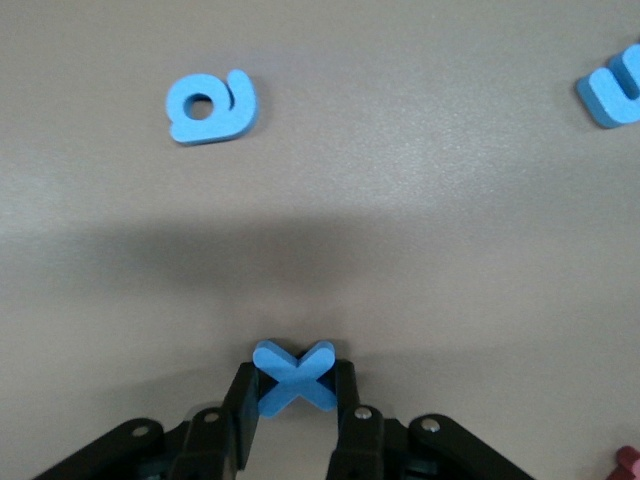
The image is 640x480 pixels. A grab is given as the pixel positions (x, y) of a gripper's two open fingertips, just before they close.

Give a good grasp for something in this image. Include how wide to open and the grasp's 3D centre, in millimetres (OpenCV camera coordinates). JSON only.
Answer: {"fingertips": [[205, 48], [225, 171]], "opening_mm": 46, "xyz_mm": [-40, -50, 146]}

